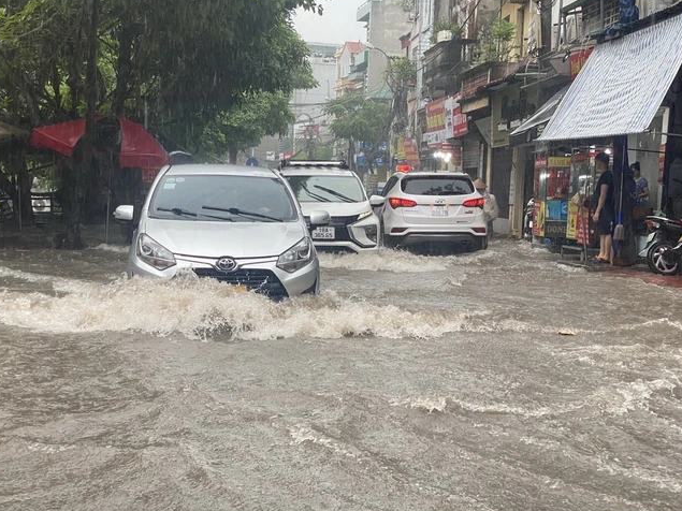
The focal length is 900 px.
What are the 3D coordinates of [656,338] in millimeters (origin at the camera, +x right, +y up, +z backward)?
(2786, -737, -8021)

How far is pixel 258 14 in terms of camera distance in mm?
18899

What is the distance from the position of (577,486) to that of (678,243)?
9645mm

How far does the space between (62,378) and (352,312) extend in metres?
2.92

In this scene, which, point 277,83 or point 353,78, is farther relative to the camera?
point 353,78

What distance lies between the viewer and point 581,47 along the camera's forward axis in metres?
19.0

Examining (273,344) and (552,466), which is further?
(273,344)

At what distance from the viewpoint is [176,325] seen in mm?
7264

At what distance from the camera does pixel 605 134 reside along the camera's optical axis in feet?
40.9

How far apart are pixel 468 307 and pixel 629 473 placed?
5.46 metres

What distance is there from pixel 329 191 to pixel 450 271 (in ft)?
7.73

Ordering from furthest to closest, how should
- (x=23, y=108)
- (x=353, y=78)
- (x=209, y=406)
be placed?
(x=353, y=78)
(x=23, y=108)
(x=209, y=406)

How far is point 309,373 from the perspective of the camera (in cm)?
612

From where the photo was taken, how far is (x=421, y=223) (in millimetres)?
15864

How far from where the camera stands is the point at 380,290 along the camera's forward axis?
36.1 ft

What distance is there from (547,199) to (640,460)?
1359cm

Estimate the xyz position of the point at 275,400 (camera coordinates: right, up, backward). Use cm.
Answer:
(-39, -87, -536)

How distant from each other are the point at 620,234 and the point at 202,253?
9.04m

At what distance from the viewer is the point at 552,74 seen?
68.5ft

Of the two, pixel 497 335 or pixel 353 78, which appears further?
pixel 353 78

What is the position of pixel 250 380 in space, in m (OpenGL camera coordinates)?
(-0.59, -0.82, -5.85)

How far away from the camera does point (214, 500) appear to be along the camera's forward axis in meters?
3.72

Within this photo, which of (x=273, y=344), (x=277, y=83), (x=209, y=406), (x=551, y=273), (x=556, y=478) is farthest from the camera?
(x=277, y=83)
